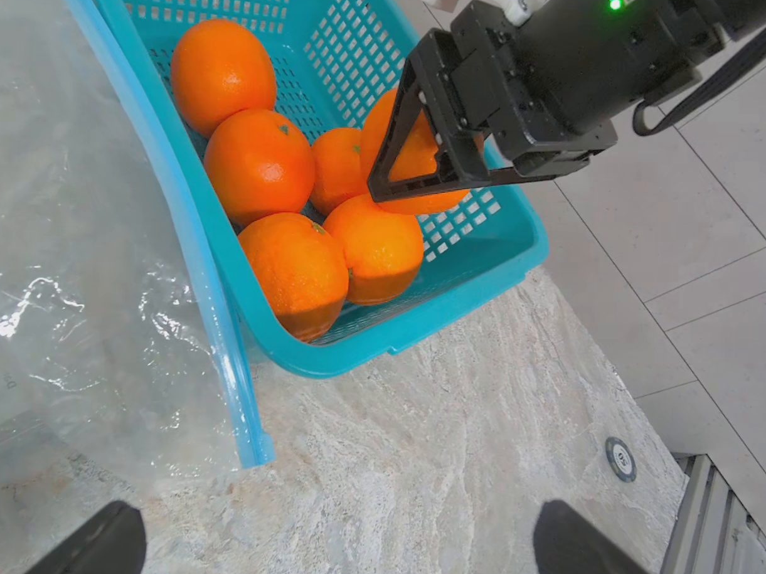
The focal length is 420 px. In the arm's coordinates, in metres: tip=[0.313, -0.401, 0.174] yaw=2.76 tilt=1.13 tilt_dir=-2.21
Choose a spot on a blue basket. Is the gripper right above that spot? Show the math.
Blue basket: pixel (458, 305)
Spot straight below the gripper: (193, 545)
Gap right in the picture: about 0.109 m
Gap up in the picture: about 0.109 m
Picture right, in the arm's axes = (cos(yaw), sin(yaw)) = (cos(2.76), sin(2.76)) = (-0.928, 0.372)
Picture up, in the arm's axes = (-sin(yaw), cos(yaw)) = (-0.372, -0.928)
Move = gap right * picture right + gap up * picture up = 0.109 * (-0.928, 0.372) + 0.109 * (-0.372, -0.928) = (-0.142, -0.061) m
Target = tip + move = (0.313, -0.401) + (-0.142, -0.061) = (0.171, -0.462) m
Length of the move = sqrt((-0.142)^2 + (-0.061)^2) = 0.155 m
Lined up (within 0.02 m)? 0.155 >= 0.02, so no
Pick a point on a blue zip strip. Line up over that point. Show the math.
Blue zip strip: pixel (165, 155)
Spot straight below the gripper: (193, 545)
Gap right in the picture: about -0.059 m
Gap up in the picture: about 0.124 m
Picture right, in the arm's axes = (cos(yaw), sin(yaw)) = (cos(2.76), sin(2.76)) = (-0.928, 0.372)
Picture up, in the arm's axes = (-sin(yaw), cos(yaw)) = (-0.372, -0.928)
Move = gap right * picture right + gap up * picture up = -0.059 * (-0.928, 0.372) + 0.124 * (-0.372, -0.928) = (0.009, -0.137) m
Target = tip + move = (0.313, -0.401) + (0.009, -0.137) = (0.322, -0.538) m
Length of the move = sqrt(0.009^2 + (-0.137)^2) = 0.137 m
Already lined up (within 0.02 m)? 0.137 >= 0.02, so no
